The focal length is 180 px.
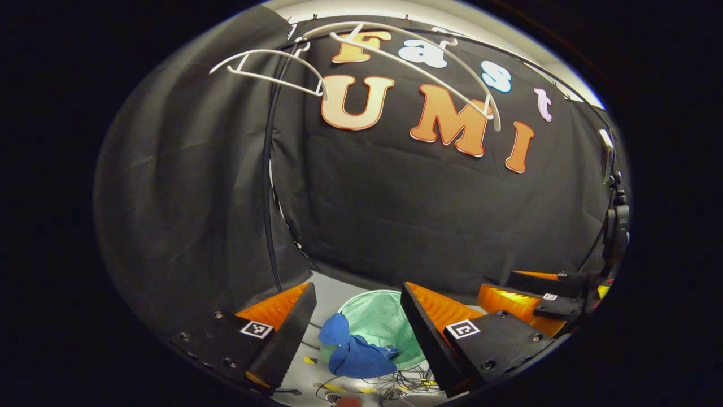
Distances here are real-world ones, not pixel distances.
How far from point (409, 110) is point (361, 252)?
86.2 centimetres

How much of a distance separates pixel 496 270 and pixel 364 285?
2.988ft

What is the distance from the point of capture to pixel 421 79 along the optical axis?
519mm

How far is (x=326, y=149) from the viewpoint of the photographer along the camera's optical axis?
2.579 feet

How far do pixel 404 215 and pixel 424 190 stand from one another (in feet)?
0.56

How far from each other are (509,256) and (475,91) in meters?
1.03

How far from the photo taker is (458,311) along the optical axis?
0.09 m

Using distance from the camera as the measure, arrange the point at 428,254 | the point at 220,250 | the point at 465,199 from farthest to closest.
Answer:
the point at 428,254 > the point at 465,199 > the point at 220,250

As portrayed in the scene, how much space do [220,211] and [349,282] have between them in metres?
0.94

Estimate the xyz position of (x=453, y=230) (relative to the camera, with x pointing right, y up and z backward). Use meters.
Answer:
(0.465, -0.143, -0.818)

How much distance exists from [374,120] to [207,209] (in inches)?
30.33

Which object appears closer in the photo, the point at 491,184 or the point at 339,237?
the point at 491,184

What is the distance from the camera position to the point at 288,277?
3.300 feet

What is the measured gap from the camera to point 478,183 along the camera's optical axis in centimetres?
68.0

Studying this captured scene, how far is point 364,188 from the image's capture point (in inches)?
32.49

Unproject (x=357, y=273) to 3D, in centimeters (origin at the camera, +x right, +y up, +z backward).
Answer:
(-2.1, -50.0, -110.6)

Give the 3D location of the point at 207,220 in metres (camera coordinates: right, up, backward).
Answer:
(-0.581, -0.061, -0.493)

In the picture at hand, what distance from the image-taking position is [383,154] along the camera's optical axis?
2.381 feet

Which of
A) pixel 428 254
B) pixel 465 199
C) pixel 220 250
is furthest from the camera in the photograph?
pixel 428 254

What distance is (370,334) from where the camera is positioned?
2.025ft

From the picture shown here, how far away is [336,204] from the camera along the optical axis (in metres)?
0.91

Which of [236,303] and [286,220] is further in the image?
[286,220]

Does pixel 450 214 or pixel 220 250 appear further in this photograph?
pixel 450 214
